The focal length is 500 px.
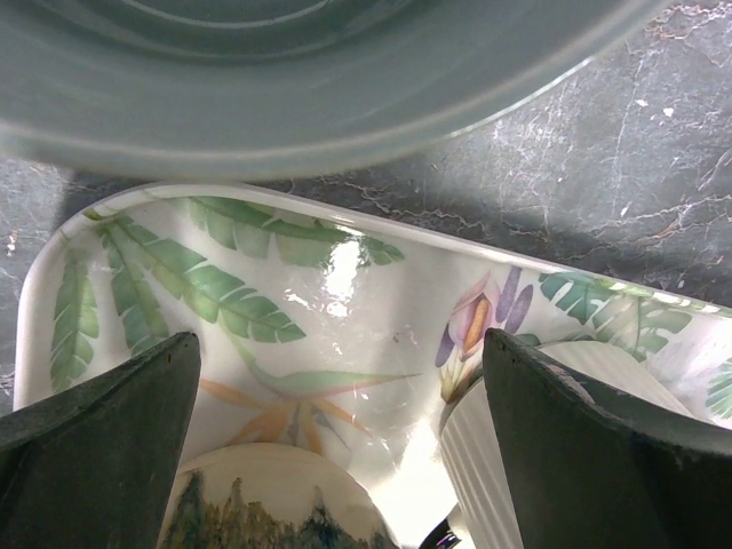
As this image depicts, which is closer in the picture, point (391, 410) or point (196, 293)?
point (196, 293)

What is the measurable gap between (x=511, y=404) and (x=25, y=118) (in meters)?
0.131

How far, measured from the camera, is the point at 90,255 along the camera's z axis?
0.124 metres

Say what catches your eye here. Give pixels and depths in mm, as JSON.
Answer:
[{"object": "grey-green cup", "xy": [216, 92], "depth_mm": 113}]

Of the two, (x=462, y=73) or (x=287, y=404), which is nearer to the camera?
(x=462, y=73)

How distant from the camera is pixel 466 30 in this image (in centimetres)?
12.0

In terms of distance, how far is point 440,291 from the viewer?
162mm

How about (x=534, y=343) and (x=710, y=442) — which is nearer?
(x=710, y=442)

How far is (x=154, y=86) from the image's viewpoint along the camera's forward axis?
110 mm

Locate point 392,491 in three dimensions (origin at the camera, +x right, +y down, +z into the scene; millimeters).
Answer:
(12, 96, 220)

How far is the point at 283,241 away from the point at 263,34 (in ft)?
0.173

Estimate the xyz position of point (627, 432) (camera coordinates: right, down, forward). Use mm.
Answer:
(39, 24, 75)

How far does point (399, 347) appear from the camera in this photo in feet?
0.559

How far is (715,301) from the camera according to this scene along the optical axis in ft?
0.683

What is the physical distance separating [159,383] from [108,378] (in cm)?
1.5

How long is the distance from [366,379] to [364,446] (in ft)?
0.130

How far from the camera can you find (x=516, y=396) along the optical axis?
11.9 centimetres

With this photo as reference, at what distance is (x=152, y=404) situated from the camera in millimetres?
110
